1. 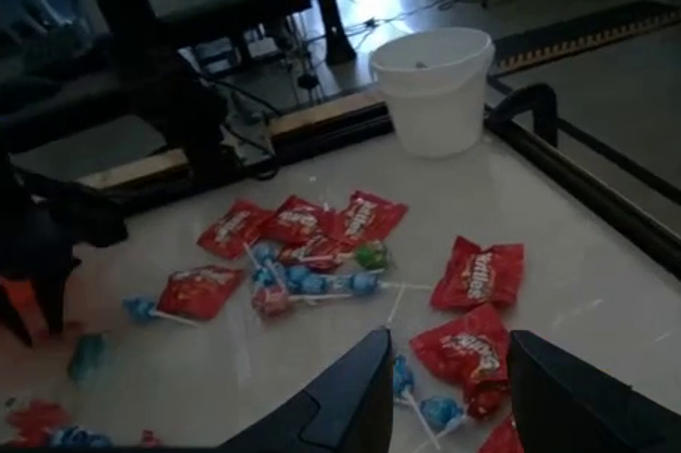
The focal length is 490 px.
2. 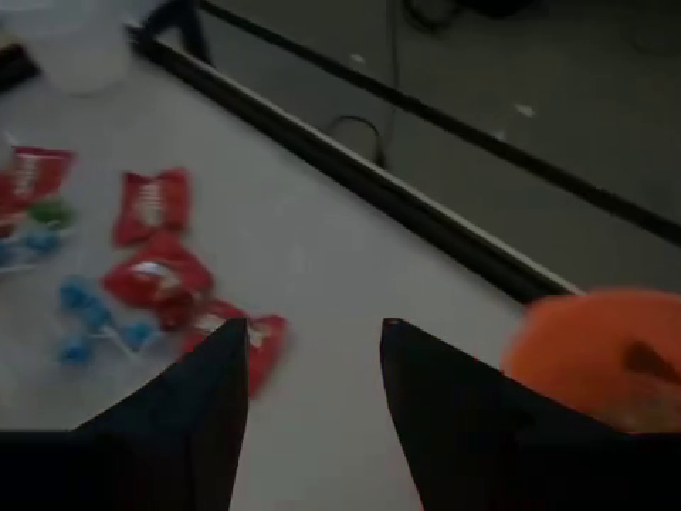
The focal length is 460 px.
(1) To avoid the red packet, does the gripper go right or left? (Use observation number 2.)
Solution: right
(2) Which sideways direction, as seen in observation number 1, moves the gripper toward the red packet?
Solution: right
